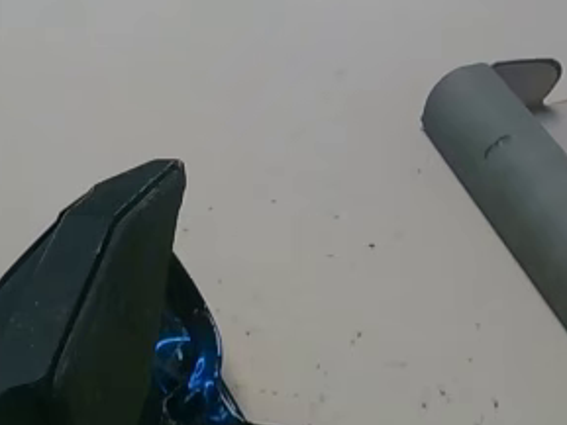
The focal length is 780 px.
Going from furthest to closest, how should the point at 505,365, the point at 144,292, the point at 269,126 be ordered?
the point at 269,126 → the point at 505,365 → the point at 144,292

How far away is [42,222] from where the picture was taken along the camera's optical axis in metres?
0.214

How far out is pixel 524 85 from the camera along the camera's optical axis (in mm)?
272

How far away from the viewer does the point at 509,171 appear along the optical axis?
23.6 centimetres

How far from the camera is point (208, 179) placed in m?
0.236

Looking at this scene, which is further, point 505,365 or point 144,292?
point 505,365

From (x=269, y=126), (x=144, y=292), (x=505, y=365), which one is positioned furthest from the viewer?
(x=269, y=126)

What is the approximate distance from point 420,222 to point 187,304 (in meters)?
0.090

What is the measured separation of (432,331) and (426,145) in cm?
7.5

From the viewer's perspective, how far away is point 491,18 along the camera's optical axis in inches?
12.84

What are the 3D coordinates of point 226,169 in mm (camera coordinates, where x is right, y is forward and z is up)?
(-17, 240, 14)

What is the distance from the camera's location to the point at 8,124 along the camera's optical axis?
234mm

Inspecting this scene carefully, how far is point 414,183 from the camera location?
252mm

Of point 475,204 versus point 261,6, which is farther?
point 261,6

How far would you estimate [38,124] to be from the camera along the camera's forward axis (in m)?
0.237

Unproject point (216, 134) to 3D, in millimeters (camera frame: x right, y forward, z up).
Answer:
(-21, 248, 26)

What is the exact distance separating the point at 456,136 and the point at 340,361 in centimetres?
9.0

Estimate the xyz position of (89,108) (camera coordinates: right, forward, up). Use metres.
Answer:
(-0.061, 0.245, 0.033)

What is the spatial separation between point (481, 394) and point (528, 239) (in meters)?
0.051

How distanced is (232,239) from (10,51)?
0.103 metres

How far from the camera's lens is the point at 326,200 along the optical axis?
0.239 meters

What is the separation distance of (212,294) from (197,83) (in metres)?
0.085

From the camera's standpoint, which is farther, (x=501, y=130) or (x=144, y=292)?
(x=501, y=130)
